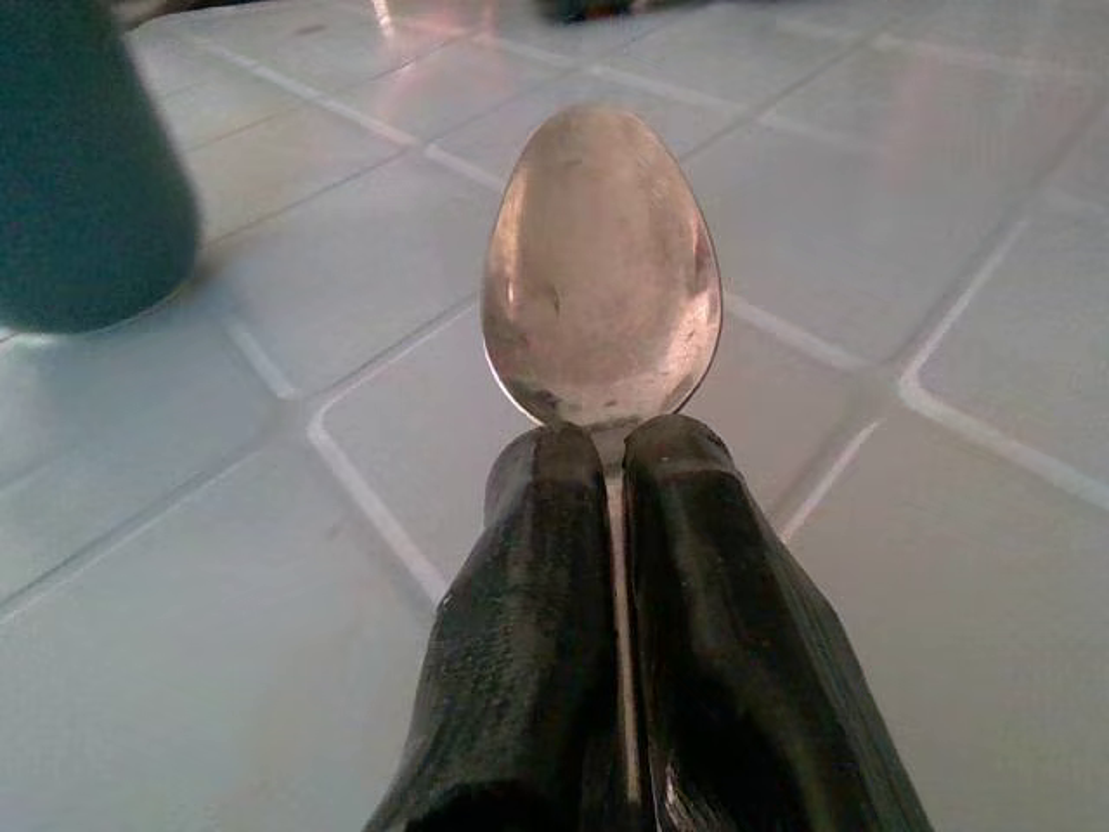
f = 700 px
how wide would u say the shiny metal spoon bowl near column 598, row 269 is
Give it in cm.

The shiny metal spoon bowl near column 598, row 269: about 4.1 centimeters.

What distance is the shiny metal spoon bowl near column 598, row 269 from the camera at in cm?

12.1 centimeters from the camera.

